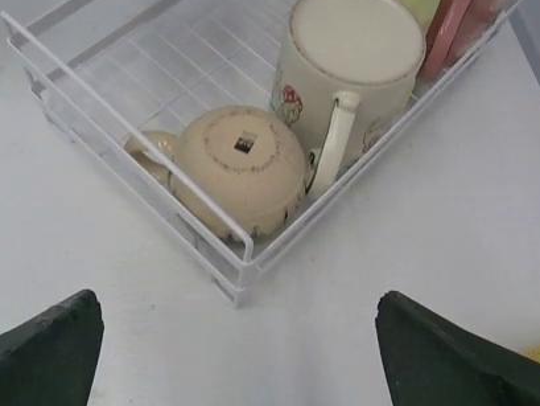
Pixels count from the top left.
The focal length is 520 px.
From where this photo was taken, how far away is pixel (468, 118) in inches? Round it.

around 22 inches

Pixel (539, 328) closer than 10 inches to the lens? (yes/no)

no

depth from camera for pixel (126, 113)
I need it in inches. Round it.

around 20 inches

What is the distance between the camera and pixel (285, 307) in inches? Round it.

around 17 inches

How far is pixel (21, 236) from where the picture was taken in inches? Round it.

around 17 inches

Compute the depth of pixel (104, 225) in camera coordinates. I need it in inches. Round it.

around 18 inches

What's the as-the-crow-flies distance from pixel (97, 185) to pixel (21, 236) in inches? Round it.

around 3 inches

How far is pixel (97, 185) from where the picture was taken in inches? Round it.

around 18 inches

